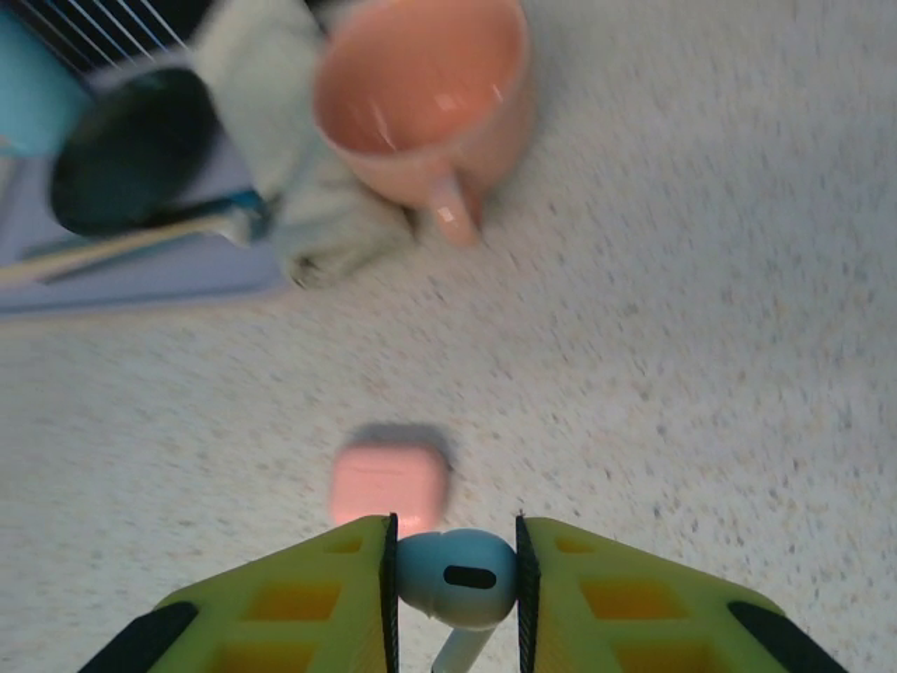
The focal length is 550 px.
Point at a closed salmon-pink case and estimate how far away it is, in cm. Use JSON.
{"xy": [388, 481], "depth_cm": 26.1}
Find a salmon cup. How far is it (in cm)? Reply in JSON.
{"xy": [421, 91], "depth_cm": 32.9}
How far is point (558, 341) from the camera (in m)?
0.28
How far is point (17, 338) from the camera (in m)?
0.41
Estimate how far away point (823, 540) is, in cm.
22.0
